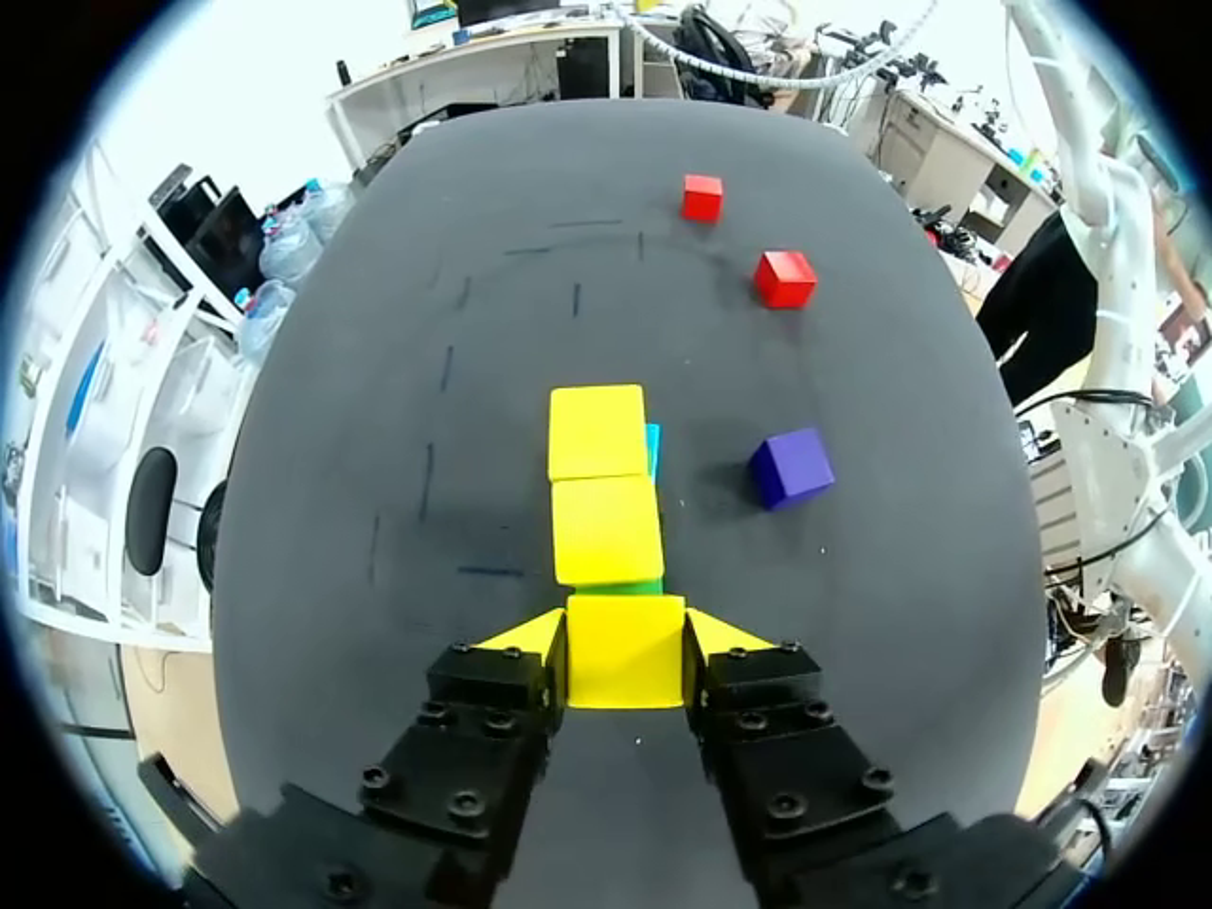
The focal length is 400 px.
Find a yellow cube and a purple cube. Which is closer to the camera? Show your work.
Yellow cube: pixel (595, 434), depth: about 12.2 cm
Purple cube: pixel (788, 468), depth: about 18.0 cm
Compare the depths: 12.2 < 18.0
Closer to the camera: yellow cube
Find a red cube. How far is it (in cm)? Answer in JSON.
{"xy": [784, 279], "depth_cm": 22.5}
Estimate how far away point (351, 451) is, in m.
0.218
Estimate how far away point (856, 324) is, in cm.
25.1
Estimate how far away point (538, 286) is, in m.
0.260
